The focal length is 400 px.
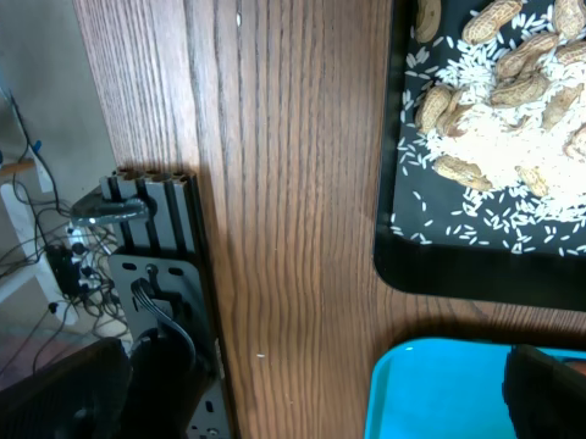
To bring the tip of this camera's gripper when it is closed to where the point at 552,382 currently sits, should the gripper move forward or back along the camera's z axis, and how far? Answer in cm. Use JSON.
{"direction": "back", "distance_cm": 2.1}

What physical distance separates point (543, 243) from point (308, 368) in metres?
0.21

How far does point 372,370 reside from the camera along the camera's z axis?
0.32 metres

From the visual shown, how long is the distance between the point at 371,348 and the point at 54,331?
73.74 inches

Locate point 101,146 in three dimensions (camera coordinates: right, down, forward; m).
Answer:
(-0.609, -0.232, 1.304)

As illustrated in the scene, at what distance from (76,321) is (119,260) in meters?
1.68

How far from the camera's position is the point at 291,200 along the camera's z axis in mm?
261

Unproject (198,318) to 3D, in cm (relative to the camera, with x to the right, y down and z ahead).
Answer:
(-7.0, 7.4, 30.0)

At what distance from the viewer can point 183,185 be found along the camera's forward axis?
0.25 m

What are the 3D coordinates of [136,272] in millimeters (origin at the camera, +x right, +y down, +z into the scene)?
(-113, 38, 293)

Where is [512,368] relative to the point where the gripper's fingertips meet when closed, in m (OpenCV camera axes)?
(0.047, 0.001, -0.005)

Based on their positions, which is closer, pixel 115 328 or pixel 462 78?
pixel 462 78

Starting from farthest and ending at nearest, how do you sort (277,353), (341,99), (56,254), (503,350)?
(56,254)
(277,353)
(503,350)
(341,99)

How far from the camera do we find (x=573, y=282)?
21.9 centimetres

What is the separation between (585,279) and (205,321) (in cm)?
25.2

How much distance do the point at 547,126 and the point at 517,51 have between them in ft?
0.13

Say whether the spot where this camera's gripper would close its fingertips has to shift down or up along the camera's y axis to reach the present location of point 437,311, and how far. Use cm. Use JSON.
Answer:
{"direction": "down", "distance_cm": 3.2}

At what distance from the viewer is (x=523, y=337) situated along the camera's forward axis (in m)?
0.27

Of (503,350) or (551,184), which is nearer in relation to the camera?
(551,184)

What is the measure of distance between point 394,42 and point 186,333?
0.799ft

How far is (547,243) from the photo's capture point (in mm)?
231

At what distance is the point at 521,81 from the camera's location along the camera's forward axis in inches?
7.09

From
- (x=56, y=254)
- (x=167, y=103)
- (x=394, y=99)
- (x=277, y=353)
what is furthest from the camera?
(x=56, y=254)

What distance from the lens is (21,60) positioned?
4.045 ft

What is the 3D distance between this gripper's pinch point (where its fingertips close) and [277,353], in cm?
25.3

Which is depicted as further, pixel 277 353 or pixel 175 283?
pixel 277 353

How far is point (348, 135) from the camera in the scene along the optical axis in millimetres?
231
